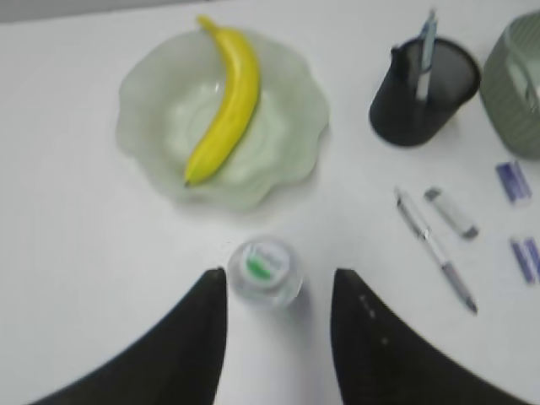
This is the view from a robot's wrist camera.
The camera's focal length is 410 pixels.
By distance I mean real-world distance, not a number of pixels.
[request] What distance is there between the spot at pixel (519, 84) and the spot at pixel (347, 259)?
[reply] 23.9 cm
[request] Distance of the spot at pixel (347, 259) from camera < 50 cm? Answer yes or no.
[reply] yes
[request] Tell me the distance from the viewpoint to the spot at pixel (519, 84).
[reply] 40.7 cm
[request] Does the spot at pixel (188, 18) appear deeper in the image than the spot at pixel (444, 227)? Answer yes or no.
[reply] yes
[request] Looking at this photo, what's the depth of the spot at pixel (285, 44)?
[reply] 51.0 cm
